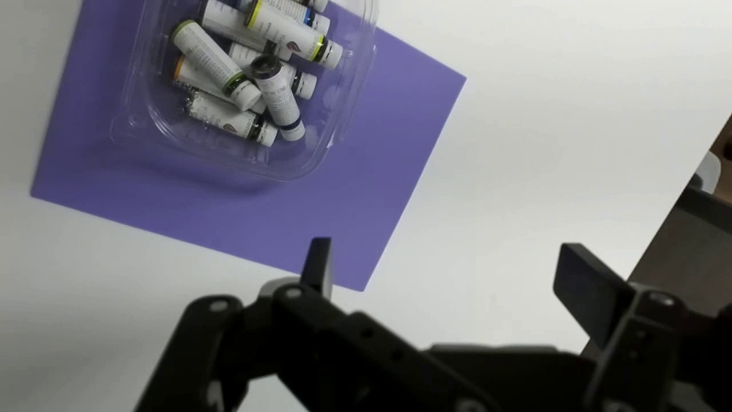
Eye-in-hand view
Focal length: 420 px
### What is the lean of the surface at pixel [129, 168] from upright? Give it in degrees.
89

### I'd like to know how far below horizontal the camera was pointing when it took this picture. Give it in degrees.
65

